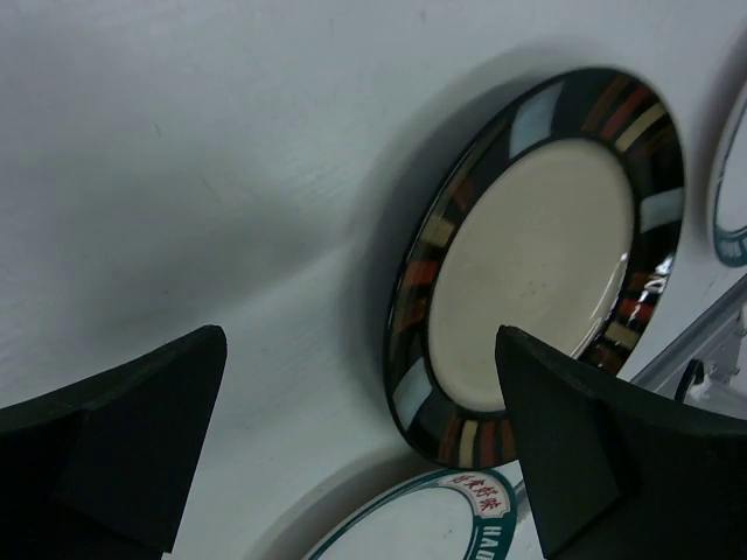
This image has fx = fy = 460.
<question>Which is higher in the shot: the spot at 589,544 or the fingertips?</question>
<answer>the fingertips</answer>
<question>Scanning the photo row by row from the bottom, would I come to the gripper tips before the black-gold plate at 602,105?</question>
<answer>yes</answer>
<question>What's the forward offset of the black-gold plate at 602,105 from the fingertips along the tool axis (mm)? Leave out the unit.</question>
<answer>117</answer>
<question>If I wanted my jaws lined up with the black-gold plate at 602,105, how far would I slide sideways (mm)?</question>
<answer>112 to the right</answer>
